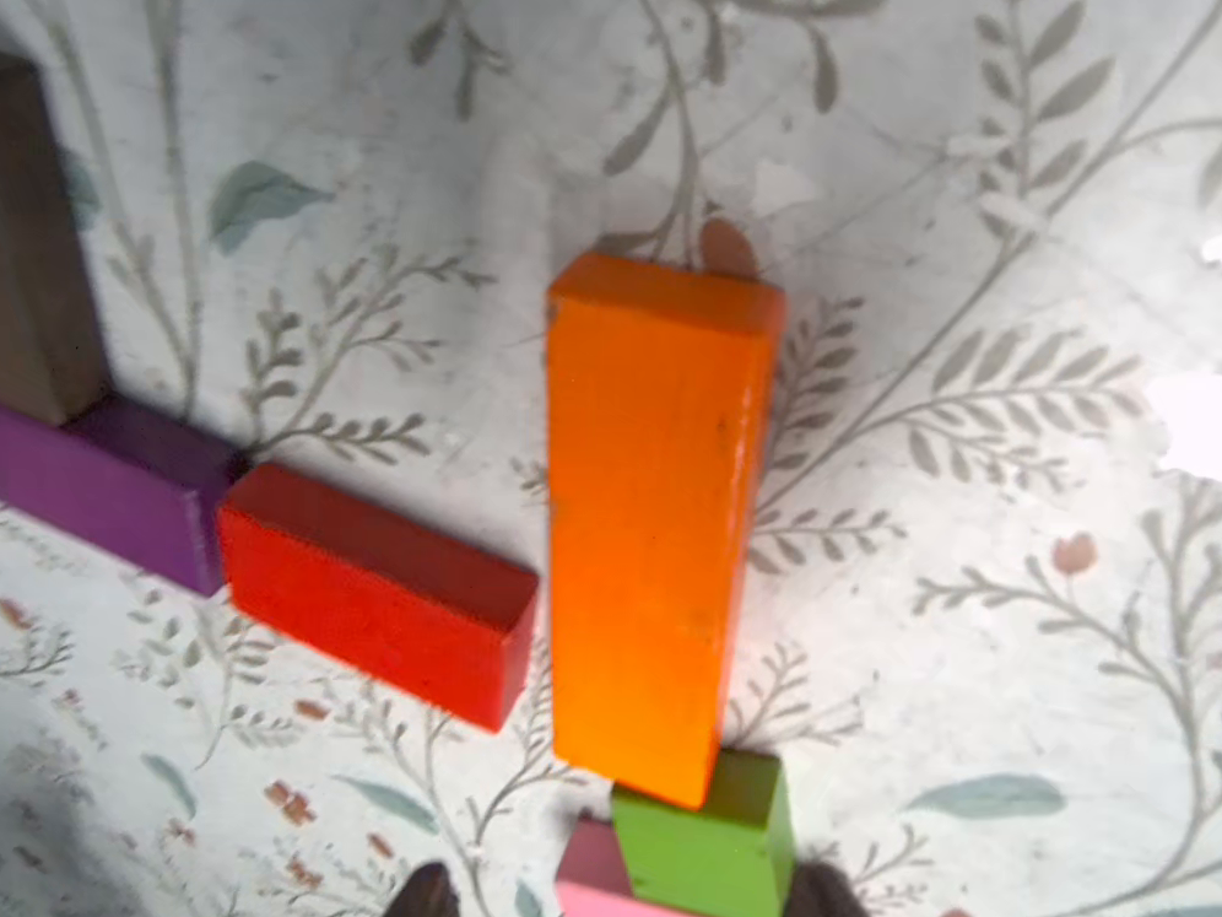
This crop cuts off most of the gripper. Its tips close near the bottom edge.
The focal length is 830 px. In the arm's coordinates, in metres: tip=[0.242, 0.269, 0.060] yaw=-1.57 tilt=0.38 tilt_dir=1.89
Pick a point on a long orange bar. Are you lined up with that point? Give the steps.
Long orange bar: pixel (654, 522)
Going straight down, the gripper lands at: (751, 611)
Gap right in the picture ≈ -0.014 m
Gap up in the picture ≈ 0.019 m
Picture right, in the arm's axes = (cos(yaw), sin(yaw)) = (cos(-1.57), sin(-1.57)) = (0.001, -1.000)
Picture up, in the arm's axes = (-sin(yaw), cos(yaw)) = (1.000, 0.001)
Move = gap right · picture right + gap up · picture up = -0.014 · (0.001, -1.000) + 0.019 · (1.000, 0.001) = (0.019, 0.014) m
Goal = tip + move = (0.242, 0.269) + (0.019, 0.014) = (0.261, 0.283) m
Length of the move = √(0.019² + 0.014²) = 0.024 m
Lined up (within 0.02 m)? 0.024 ≥ 0.02, so no
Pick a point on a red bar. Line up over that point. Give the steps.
Red bar: pixel (378, 595)
Going straight down, the gripper lands at: (751, 611)
Gap right in the picture ≈ -0.067 m
Gap up in the picture ≈ -0.012 m
Picture right, in the arm's axes = (cos(yaw), sin(yaw)) = (cos(-1.57), sin(-1.57)) = (0.001, -1.000)
Picture up, in the arm's axes = (-sin(yaw), cos(yaw)) = (1.000, 0.001)
Move = gap right · picture right + gap up · picture up = -0.067 · (0.001, -1.000) + (-0.012) · (1.000, 0.001) = (-0.012, 0.067) m
Goal = tip + move = (0.242, 0.269) + (-0.012, 0.067) = (0.230, 0.336) m
Length of the move = √((-0.012)² + 0.067²) = 0.068 m
Already lined up (within 0.02 m)? 0.068 ≥ 0.02, so no
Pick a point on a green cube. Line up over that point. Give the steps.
Green cube: pixel (703, 853)
Going straight down, the gripper lands at: (751, 611)
Gap right in the picture ≈ -0.004 m
Gap up in the picture ≈ -0.054 m
Picture right, in the arm's axes = (cos(yaw), sin(yaw)) = (cos(-1.57), sin(-1.57)) = (0.001, -1.000)
Picture up, in the arm's axes = (-sin(yaw), cos(yaw)) = (1.000, 0.001)
Move = gap right · picture right + gap up · picture up = -0.004 · (0.001, -1.000) + (-0.054) · (1.000, 0.001) = (-0.054, 0.004) m
Goal = tip + move = (0.242, 0.269) + (-0.054, 0.004) = (0.188, 0.273) m
Length of the move = √((-0.054)² + 0.004²) = 0.054 m
Already lined up (within 0.02 m)? 0.054 ≥ 0.02, so no
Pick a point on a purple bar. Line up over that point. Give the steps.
Purple bar: pixel (96, 491)
Going straight down, the gripper lands at: (751, 611)
Gap right in the picture ≈ -0.133 m
Gap up in the picture ≈ -0.007 m, after correcting for the viewing angle (in raw pixels, the point is above the landing spot)
Picture right, in the arm's axes = (cos(yaw), sin(yaw)) = (cos(-1.57), sin(-1.57)) = (0.001, -1.000)
Picture up, in the arm's axes = (-sin(yaw), cos(yaw)) = (1.000, 0.001)
Move = gap right · picture right + gap up · picture up = -0.133 · (0.001, -1.000) + (-0.007) · (1.000, 0.001) = (-0.007, 0.133) m
Goal = tip + move = (0.242, 0.269) + (-0.007, 0.133) = (0.235, 0.402) m
Length of the move = √((-0.007)² + 0.133²) = 0.133 m
Already lined up (within 0.02 m)? 0.133 ≥ 0.02, so no
